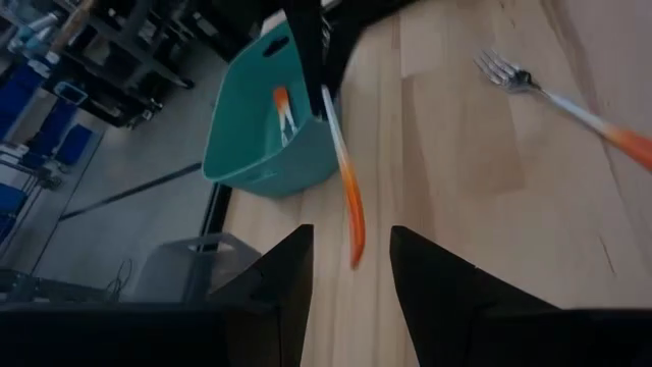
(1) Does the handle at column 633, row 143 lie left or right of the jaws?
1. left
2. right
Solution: 2.
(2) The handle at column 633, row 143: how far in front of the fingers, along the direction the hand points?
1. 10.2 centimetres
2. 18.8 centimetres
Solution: 1.
